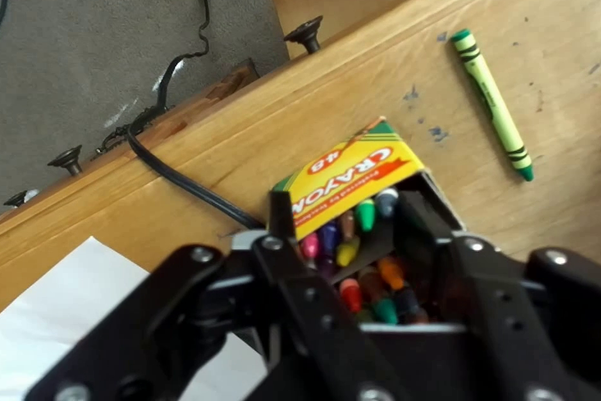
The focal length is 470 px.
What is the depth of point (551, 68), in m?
0.237
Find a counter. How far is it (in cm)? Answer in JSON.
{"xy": [578, 36], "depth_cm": 23.2}
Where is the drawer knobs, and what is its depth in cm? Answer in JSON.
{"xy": [305, 35], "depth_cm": 32.1}
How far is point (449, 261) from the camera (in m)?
0.121
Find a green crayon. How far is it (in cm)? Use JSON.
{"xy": [495, 107], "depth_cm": 23.9}
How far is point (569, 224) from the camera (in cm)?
26.4
